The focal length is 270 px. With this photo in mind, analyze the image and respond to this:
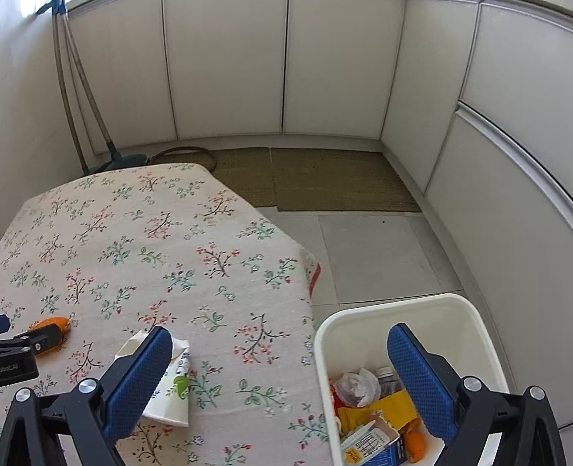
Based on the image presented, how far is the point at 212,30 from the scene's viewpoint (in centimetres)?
66.1

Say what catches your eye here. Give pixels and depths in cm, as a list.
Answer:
- brown mat (329, 180): 91.6 cm
- peel (63, 323): 21.7 cm
- cup (168, 385): 17.8 cm

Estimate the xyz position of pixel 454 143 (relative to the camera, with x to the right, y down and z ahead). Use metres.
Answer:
(0.437, -0.242, 0.573)

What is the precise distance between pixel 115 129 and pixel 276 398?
1.074 m

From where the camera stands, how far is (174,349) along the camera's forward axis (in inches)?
8.04

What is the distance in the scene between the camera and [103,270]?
292mm

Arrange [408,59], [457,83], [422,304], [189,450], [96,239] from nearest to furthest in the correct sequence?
[189,450]
[422,304]
[96,239]
[457,83]
[408,59]

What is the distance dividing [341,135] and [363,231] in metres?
0.463

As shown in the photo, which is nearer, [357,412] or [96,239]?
[96,239]

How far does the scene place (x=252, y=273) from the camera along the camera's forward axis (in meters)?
0.305

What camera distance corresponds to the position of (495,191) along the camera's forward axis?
44.8cm

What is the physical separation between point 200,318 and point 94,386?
8.27 inches

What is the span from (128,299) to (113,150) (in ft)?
2.238

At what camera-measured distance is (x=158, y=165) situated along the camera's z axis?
45.7 centimetres

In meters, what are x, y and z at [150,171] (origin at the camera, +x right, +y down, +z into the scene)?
(-0.245, -0.115, 0.436)

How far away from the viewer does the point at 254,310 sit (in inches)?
10.64

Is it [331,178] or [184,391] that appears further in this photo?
[331,178]

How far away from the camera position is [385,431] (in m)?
0.289
